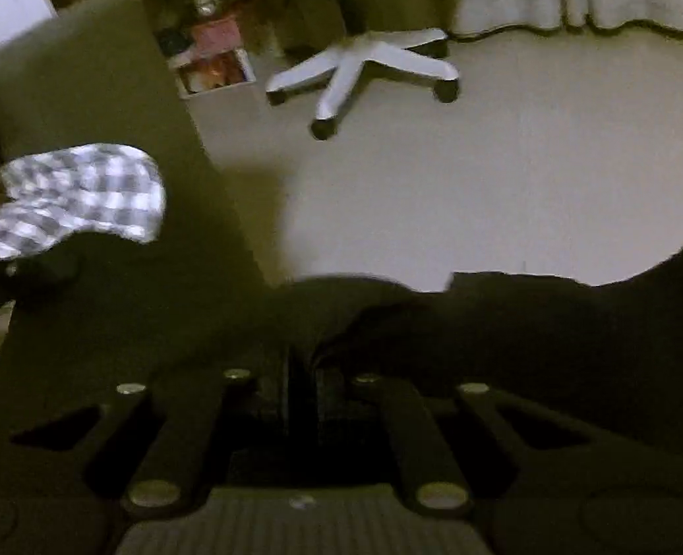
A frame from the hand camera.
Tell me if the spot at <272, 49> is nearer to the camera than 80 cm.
No.
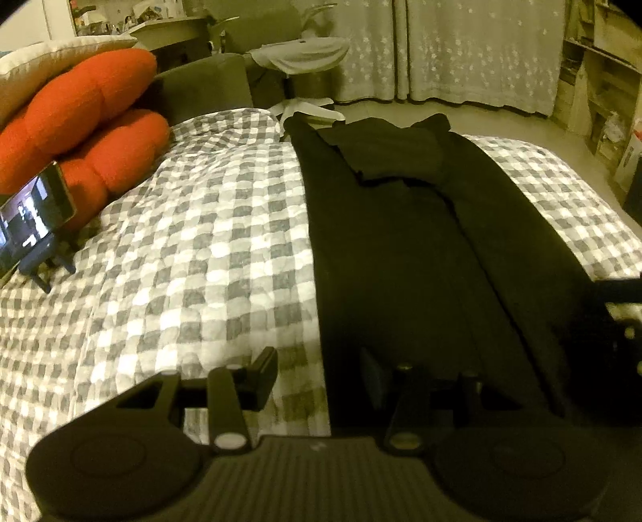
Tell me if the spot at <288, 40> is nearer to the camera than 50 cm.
No.
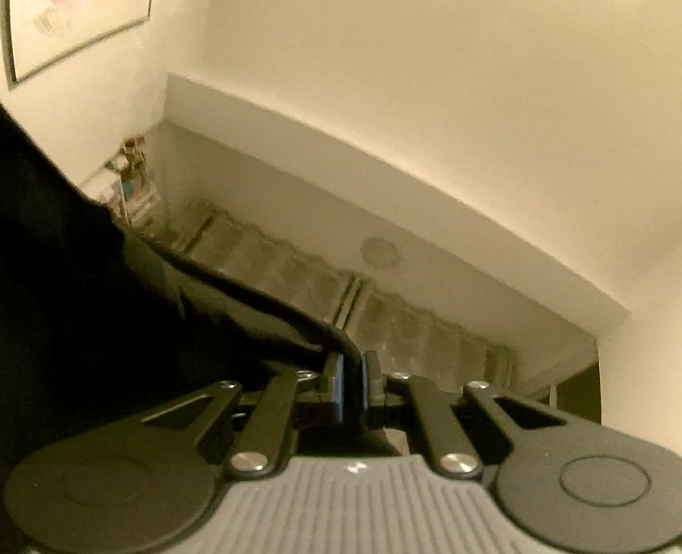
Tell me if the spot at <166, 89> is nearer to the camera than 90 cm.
No.
